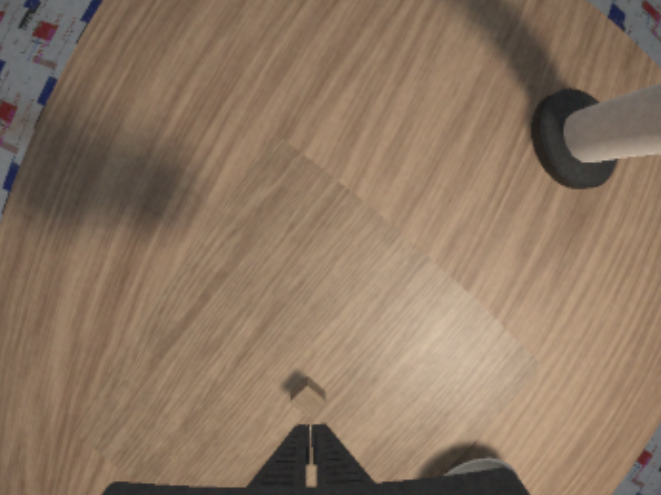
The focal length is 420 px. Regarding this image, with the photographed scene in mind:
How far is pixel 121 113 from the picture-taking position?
31.7cm

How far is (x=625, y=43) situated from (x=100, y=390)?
63.7 centimetres

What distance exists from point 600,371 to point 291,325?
31.5cm

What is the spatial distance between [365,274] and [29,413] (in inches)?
14.59

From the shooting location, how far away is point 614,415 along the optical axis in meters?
0.354

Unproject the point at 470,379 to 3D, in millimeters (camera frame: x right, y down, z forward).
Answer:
(127, 113, 343)

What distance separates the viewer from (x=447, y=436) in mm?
345

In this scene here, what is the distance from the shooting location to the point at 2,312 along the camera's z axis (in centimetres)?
32.0

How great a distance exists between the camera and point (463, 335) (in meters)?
0.340

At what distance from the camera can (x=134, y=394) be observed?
13.01 inches

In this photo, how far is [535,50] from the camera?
1.081 feet

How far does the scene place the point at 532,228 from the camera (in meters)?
0.338

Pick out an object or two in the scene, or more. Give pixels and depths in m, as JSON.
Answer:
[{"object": "block", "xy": [308, 396], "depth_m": 0.316}]

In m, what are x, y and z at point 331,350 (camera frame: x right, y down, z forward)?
(0.001, 0.085, 0.336)

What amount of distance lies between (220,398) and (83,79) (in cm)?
31.8
